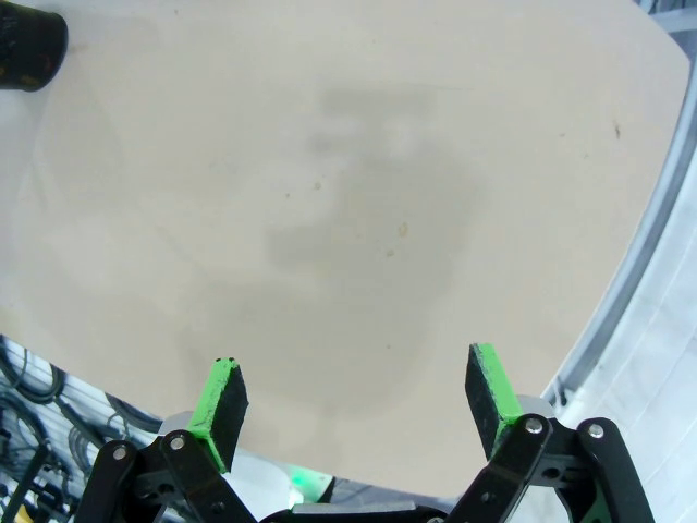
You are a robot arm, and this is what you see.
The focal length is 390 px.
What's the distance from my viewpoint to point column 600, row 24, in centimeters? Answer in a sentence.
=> Measured from the camera, point column 600, row 24 is 26.0cm away.
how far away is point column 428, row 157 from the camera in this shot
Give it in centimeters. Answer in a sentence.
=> The estimated depth of point column 428, row 157 from the camera is 30.3cm.
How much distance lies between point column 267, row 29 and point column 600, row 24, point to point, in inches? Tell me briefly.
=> Straight-line distance, point column 267, row 29 to point column 600, row 24: 11.8in.
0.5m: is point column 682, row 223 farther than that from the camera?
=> yes
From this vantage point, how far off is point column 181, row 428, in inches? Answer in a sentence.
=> Point column 181, row 428 has a depth from the camera of 3.9in.
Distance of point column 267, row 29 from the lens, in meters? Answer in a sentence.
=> Along the camera's viewing axis, point column 267, row 29 is 0.263m out.
